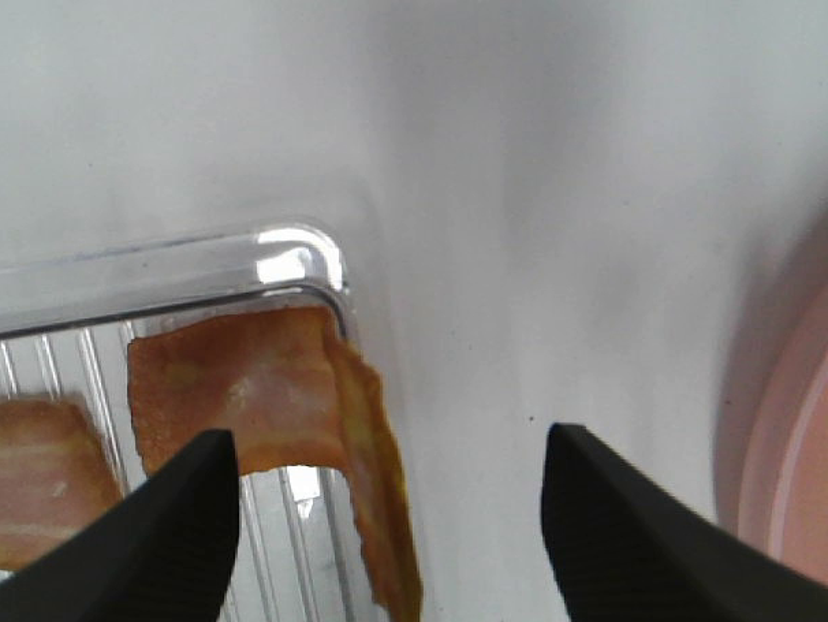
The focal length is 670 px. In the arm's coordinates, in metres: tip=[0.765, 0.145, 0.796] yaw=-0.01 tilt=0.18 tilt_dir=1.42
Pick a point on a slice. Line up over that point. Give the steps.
Slice: at (33, 481)
Where the gripper would land: (387, 475)
Gap right in the image ≈ -0.091 m
Gap up in the image ≈ -0.029 m
Image right, in the arm's axes = (cos(yaw), sin(yaw)) = (cos(-0.01), sin(-0.01)) = (1.000, -0.010)
Image up, in the arm's axes = (-sin(yaw), cos(yaw)) = (0.010, 1.000)
Move = gap right × image right + gap up × image up = -0.091 × (1.000, -0.010) + (-0.029) × (0.010, 1.000) = (-0.091, -0.028) m
Target = tip + move = (0.765, 0.145) + (-0.091, -0.028) = (0.674, 0.117) m
Length of the move = √((-0.091)² + (-0.028)²) = 0.095 m
Already lined up (within 0.02 m)? 0.095 ≥ 0.02, so no
